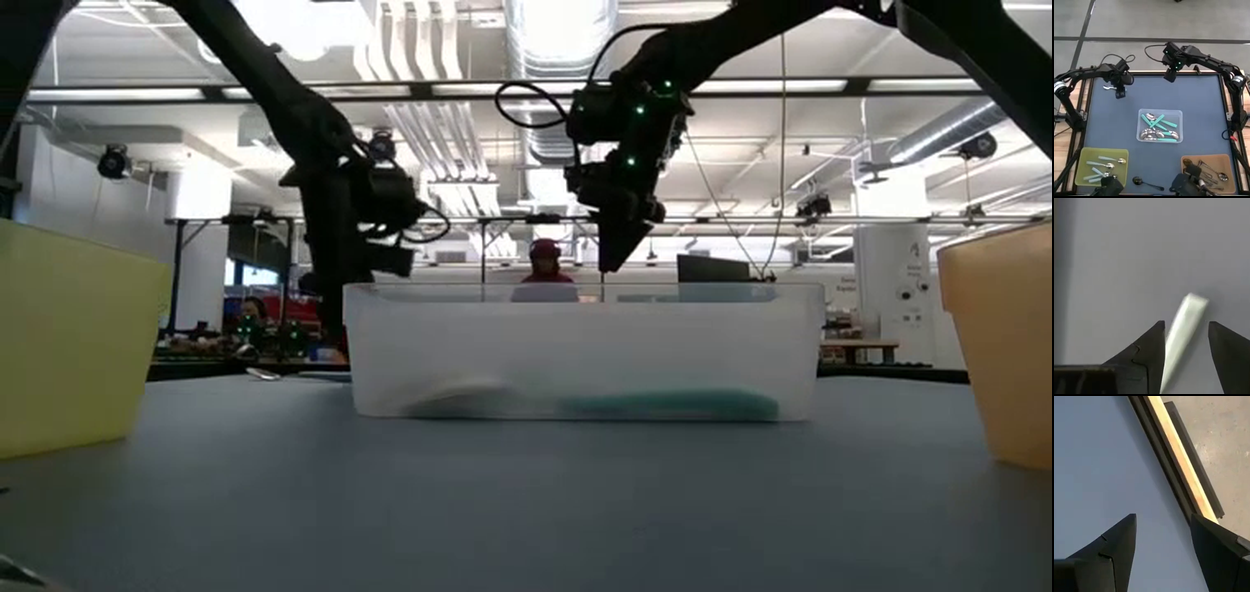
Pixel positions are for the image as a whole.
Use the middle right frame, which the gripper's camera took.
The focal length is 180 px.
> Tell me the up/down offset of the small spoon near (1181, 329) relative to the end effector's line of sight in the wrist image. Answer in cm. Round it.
1cm down.
